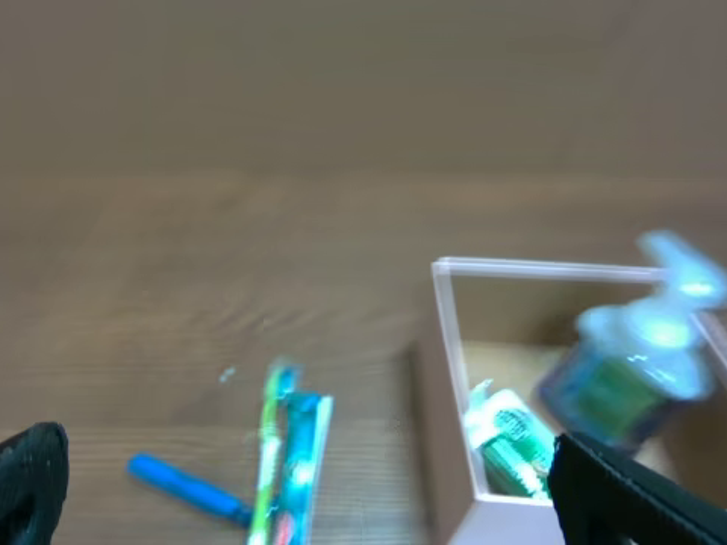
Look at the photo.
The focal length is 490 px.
**Question:** If I tell someone standing where the camera is to look right of the blue handle to find the pump soap bottle near (633, 371), is that correct advice?
**Answer:** Yes.

**Question:** If one arm comes in from the left edge of the photo and another from the right, which arm is nearer to the blue handle, right or left?
**Answer:** Left.

